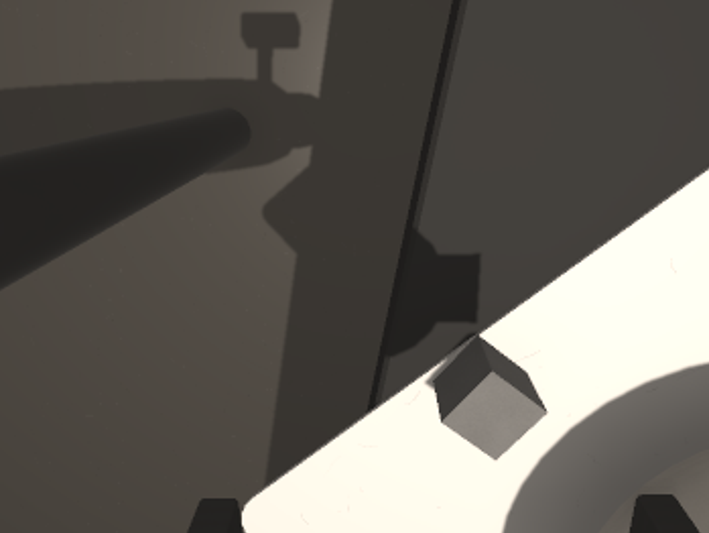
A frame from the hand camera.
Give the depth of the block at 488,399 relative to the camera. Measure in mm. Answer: 181 millimeters
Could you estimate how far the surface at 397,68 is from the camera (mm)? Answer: 954 millimeters
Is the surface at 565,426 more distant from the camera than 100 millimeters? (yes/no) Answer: yes
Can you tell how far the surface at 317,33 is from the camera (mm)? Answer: 939 millimeters
